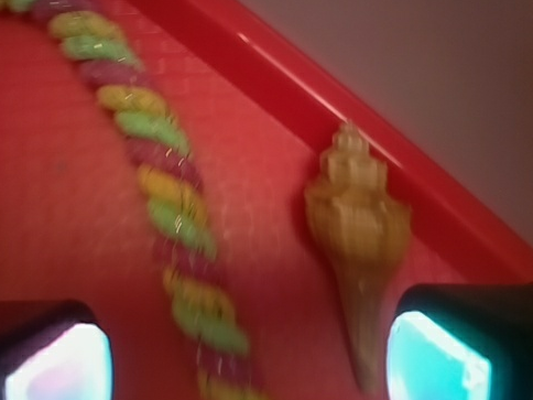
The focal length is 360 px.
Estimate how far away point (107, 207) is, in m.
0.121
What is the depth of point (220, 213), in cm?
12.5
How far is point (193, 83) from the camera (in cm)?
13.2
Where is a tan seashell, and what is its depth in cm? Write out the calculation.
Pixel: (356, 231)
Opposite edges: (331, 265), (409, 240)
Span in the image = sqrt((409 - 331)**2 + (265 - 240)**2) = 82 px
Actual span ~ 2.5 cm
Distance from the camera = focal length * actual span / span in the image = 360 * 2.5 / 82 = 11.0 cm
